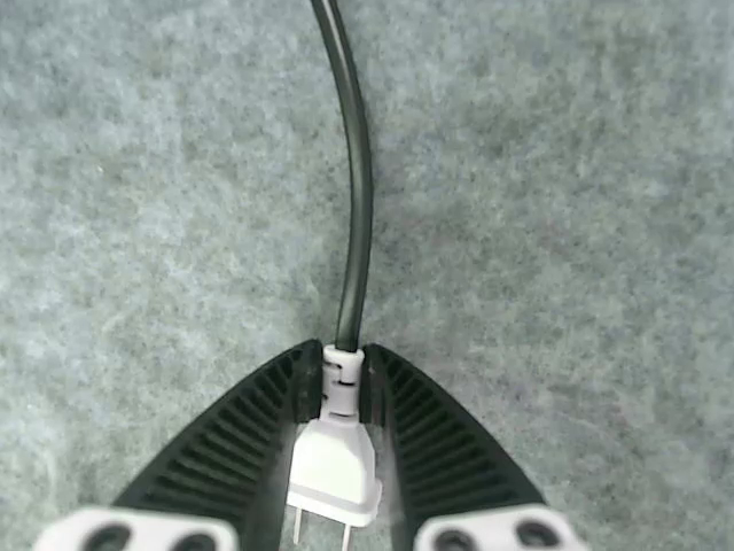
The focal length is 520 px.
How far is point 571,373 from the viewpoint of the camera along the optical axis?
0.124m

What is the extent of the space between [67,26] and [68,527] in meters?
0.102

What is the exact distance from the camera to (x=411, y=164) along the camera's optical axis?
0.117 meters

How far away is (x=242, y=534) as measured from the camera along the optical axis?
73mm

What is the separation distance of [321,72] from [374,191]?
0.092 ft

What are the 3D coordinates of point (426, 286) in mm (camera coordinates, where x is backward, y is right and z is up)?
(-121, 11, -2)

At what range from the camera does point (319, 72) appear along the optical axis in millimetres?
114

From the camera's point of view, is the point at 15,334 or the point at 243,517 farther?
the point at 15,334

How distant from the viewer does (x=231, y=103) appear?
115 millimetres

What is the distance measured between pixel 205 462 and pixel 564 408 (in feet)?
0.276

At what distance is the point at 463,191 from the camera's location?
0.117m

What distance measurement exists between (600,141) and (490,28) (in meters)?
0.035

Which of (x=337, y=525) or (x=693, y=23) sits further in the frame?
(x=337, y=525)

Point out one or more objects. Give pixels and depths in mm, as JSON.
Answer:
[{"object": "white two-prong plug", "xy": [334, 456], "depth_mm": 119}]

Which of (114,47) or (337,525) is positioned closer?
(114,47)

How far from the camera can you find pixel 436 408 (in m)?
0.100

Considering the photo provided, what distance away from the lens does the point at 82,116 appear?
0.380 ft

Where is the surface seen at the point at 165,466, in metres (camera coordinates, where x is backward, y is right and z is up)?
(-0.082, -0.034, -0.030)
